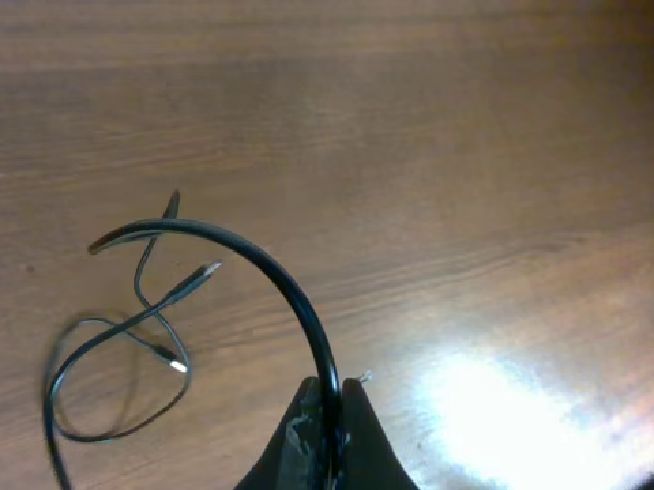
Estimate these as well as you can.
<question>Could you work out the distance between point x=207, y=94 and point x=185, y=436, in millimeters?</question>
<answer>305 millimeters</answer>
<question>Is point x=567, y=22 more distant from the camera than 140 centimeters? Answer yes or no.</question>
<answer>no</answer>
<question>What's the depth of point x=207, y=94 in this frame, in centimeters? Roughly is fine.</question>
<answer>About 42 centimeters.</answer>
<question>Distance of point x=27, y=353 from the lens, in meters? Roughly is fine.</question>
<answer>Point x=27, y=353 sits about 0.34 meters away.</answer>
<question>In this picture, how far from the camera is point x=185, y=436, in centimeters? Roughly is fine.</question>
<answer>Somewhere near 37 centimeters.</answer>
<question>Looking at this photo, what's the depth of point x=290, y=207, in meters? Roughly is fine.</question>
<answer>Maybe 0.43 meters.</answer>
